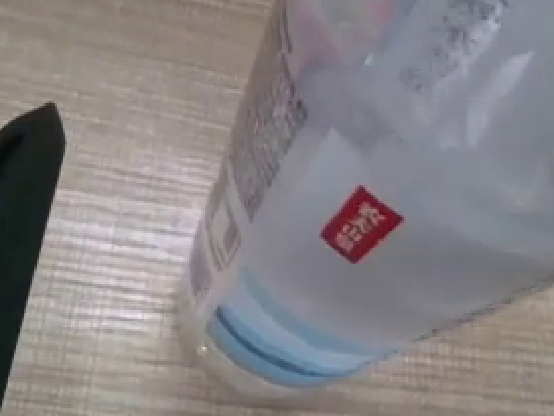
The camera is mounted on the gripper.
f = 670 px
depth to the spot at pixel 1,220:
9 centimetres.
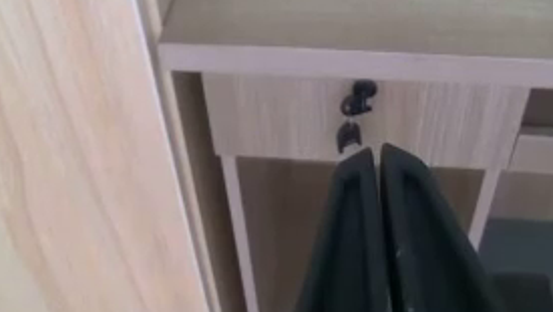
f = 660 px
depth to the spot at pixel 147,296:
74 centimetres.
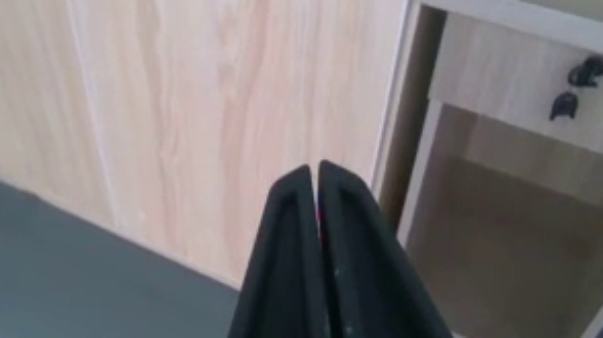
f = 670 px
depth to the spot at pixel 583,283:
94 centimetres.
